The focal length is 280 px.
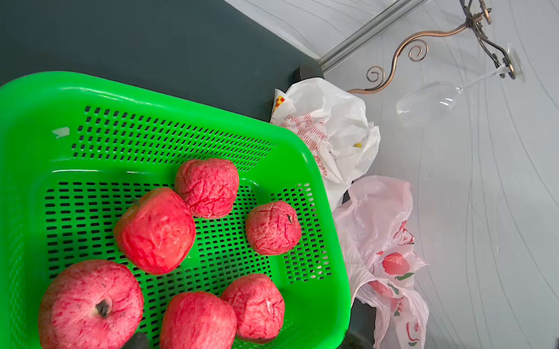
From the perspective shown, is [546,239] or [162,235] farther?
[546,239]

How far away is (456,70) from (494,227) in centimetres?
33.3

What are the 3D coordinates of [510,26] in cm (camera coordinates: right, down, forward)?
(46.4, -27.9, 64.2)

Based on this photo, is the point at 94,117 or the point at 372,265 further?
the point at 372,265

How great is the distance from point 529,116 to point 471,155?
0.364 ft

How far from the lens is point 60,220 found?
223mm

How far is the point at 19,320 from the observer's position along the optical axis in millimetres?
148

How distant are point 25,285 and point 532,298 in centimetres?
81.4

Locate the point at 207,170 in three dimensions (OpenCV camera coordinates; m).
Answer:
(-0.080, -0.003, 0.296)

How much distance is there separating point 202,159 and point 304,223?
17.0 cm

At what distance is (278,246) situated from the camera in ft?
1.19

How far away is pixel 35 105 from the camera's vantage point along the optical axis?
0.17 metres

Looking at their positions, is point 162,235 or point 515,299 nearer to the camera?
point 162,235

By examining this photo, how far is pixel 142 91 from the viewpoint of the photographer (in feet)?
0.75

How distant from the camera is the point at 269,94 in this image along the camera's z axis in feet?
1.88

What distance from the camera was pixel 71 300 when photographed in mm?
165

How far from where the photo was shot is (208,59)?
0.46 m

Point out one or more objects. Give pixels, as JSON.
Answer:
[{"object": "white printed bag", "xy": [326, 127]}, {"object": "pink plastic bag", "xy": [389, 254]}]
